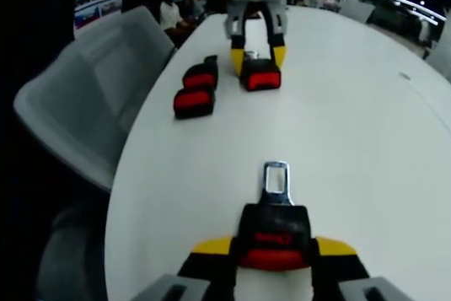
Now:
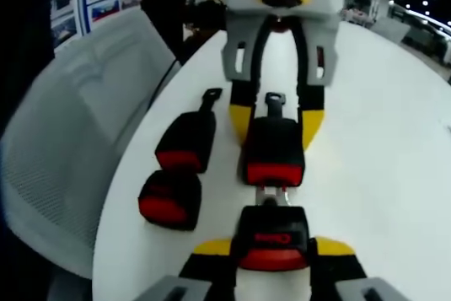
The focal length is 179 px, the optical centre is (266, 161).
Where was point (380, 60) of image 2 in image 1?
[343, 34]
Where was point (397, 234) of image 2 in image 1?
[354, 117]
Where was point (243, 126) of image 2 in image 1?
[239, 62]
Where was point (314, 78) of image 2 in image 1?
[277, 31]
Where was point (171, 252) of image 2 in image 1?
[194, 133]
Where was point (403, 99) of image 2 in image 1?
[358, 56]
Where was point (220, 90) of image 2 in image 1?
[215, 56]
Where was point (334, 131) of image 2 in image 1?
[299, 70]
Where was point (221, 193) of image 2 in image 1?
[227, 99]
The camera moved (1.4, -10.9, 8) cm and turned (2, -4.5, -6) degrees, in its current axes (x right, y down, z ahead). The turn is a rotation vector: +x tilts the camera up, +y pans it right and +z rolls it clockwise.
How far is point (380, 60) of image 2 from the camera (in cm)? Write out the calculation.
Match in image 1: (343, 34)
Lens distortion: too large to triangulate
Depth: about 43.4 cm
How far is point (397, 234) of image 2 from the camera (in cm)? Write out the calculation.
Match in image 1: (354, 117)
Lens distortion: too large to triangulate
Depth: about 12.7 cm
